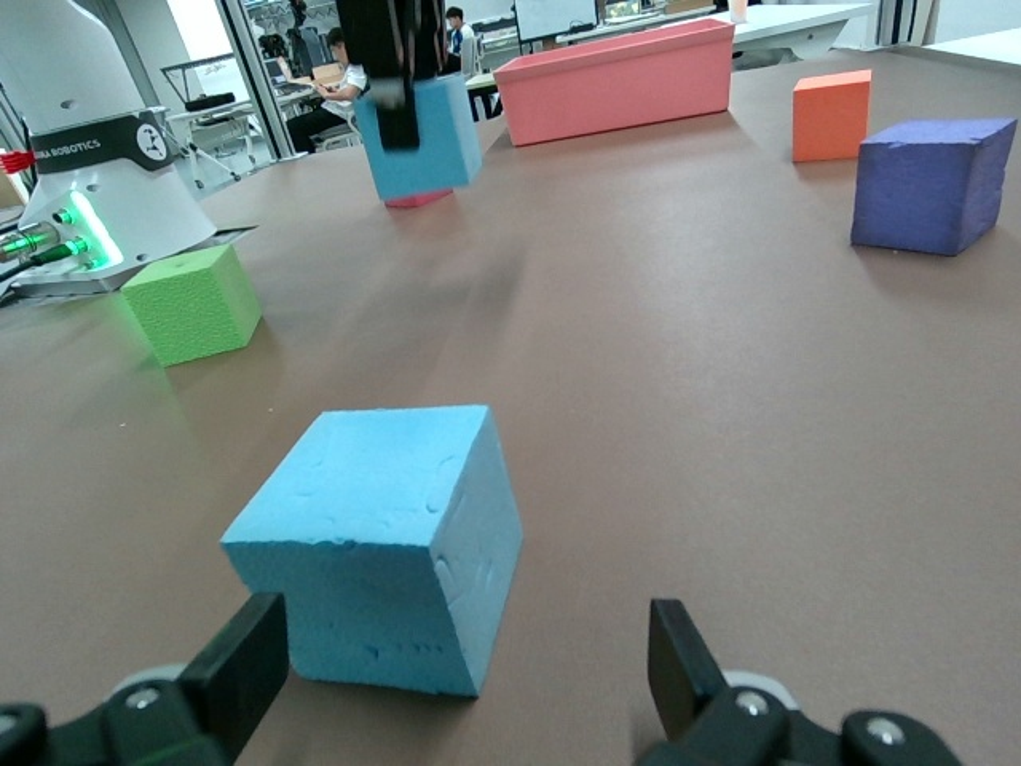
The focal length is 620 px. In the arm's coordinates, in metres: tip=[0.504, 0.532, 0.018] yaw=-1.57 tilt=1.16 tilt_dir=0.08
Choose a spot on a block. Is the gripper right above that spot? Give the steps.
Block: at (385, 527)
Going straight down, the gripper lands at: (473, 610)
Offset right in the picture ≈ -0.015 m
Offset up in the picture ≈ 0.003 m
Picture right, in the arm's axes = (cos(yaw), sin(yaw)) = (cos(-1.57), sin(-1.57)) = (0.001, -1.000)
Picture up, in the arm's axes = (-sin(yaw), cos(yaw)) = (1.000, 0.001)
Move = offset right * picture right + offset up * picture up = -0.015 * (0.001, -1.000) + 0.003 * (1.000, 0.001) = (0.003, 0.015) m
Goal = tip + move = (0.504, 0.532) + (0.003, 0.015) = (0.507, 0.547) m
Length of the move = sqrt(0.003^2 + 0.015^2) = 0.015 m
Lined up (within 0.02 m)? 0.015 < 0.02, so yes
